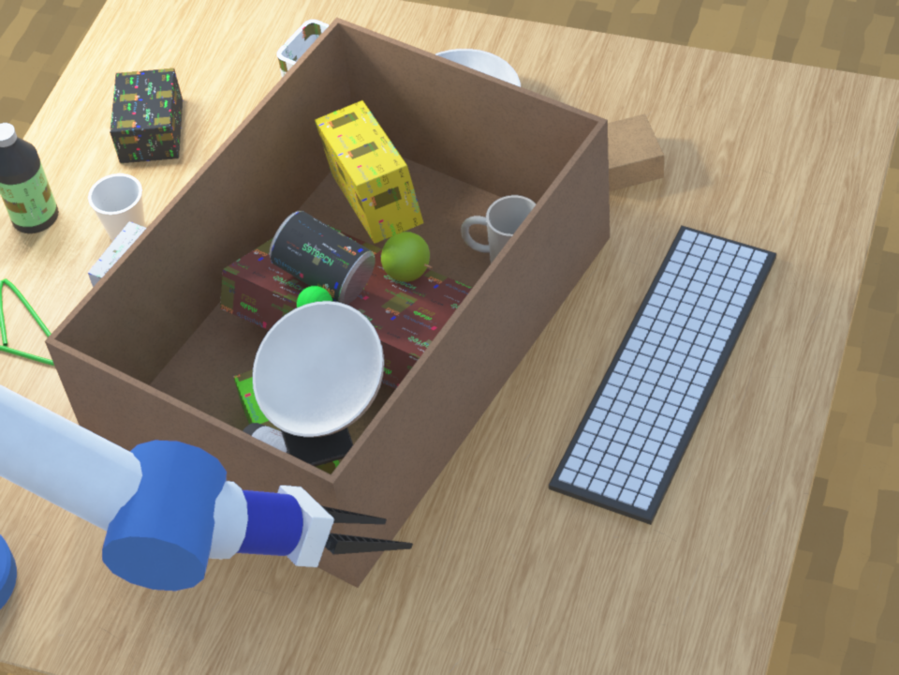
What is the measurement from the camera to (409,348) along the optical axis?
2223 millimetres

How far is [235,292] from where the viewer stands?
232.3cm

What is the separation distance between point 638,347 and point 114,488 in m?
0.78

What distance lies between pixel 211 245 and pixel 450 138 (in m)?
0.35

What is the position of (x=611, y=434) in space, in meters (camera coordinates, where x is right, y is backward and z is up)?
(0.193, -2.252, -0.116)

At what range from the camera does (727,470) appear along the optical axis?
7.310ft

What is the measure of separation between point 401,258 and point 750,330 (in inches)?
17.56

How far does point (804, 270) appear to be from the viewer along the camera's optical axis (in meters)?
2.40

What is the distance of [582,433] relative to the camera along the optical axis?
2.26 m

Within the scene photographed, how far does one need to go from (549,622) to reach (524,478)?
7.75 inches

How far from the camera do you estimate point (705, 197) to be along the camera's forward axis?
2.49 m

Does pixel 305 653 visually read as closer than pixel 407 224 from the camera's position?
Yes

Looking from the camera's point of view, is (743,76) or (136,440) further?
(743,76)

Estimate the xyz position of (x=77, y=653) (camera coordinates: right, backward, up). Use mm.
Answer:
(-425, -2148, -361)

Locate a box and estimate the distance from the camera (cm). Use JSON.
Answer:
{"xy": [633, 153], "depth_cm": 248.8}

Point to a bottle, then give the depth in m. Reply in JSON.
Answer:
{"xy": [24, 185], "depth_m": 2.477}

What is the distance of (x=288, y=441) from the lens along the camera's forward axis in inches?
83.94

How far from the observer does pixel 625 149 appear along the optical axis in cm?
249.3
